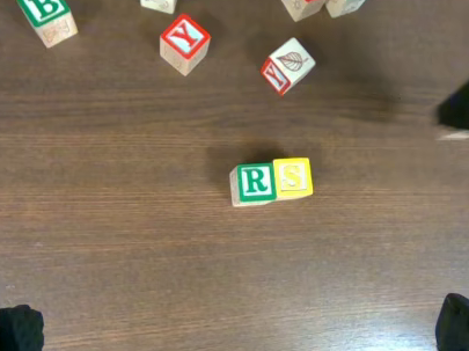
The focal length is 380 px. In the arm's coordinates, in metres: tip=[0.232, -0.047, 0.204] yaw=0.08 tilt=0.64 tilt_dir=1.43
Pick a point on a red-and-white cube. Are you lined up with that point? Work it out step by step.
Red-and-white cube: at (185, 38)
Spot straight below the gripper: (183, 275)
Gap right in the picture ≈ -0.005 m
Gap up in the picture ≈ 0.188 m
Picture right, in the arm's axes = (cos(yaw), sin(yaw)) = (cos(0.08), sin(0.08)) = (0.997, 0.080)
Picture up, in the arm's axes = (-sin(yaw), cos(yaw)) = (-0.080, 0.997)
Move = gap right × picture right + gap up × picture up = -0.005 × (0.997, 0.080) + 0.188 × (-0.080, 0.997) = (-0.020, 0.187) m
Target = tip + move = (0.232, -0.047) + (-0.020, 0.187) = (0.212, 0.140) m
Length of the move = √((-0.020)² + 0.187²) = 0.188 m
Lined up (within 0.02 m)? 0.188 ≥ 0.02, so no
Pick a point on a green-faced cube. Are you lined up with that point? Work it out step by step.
Green-faced cube: at (41, 1)
Spot straight below the gripper: (183, 275)
Gap right in the picture ≈ -0.117 m
Gap up in the picture ≈ 0.206 m
Picture right, in the arm's axes = (cos(yaw), sin(yaw)) = (cos(0.08), sin(0.08)) = (0.997, 0.080)
Picture up, in the arm's axes = (-sin(yaw), cos(yaw)) = (-0.080, 0.997)
Move = gap right × picture right + gap up × picture up = -0.117 × (0.997, 0.080) + 0.206 × (-0.080, 0.997) = (-0.133, 0.196) m
Target = tip + move = (0.232, -0.047) + (-0.133, 0.196) = (0.099, 0.149) m
Length of the move = √((-0.133)² + 0.196²) = 0.237 m
Lined up (within 0.02 m)? 0.237 ≥ 0.02, so no
